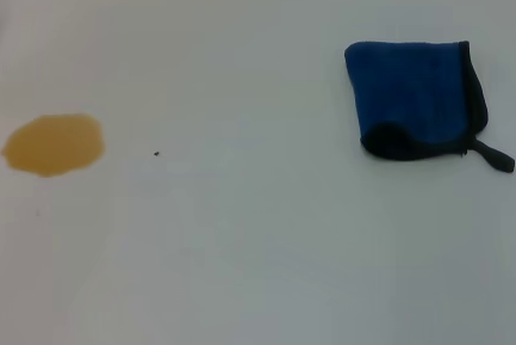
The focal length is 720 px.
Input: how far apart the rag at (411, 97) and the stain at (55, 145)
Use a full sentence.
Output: The distance of the rag from the stain is about 295 millimeters.
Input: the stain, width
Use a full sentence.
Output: To fit around the stain, the fingers should spread 79 millimeters.
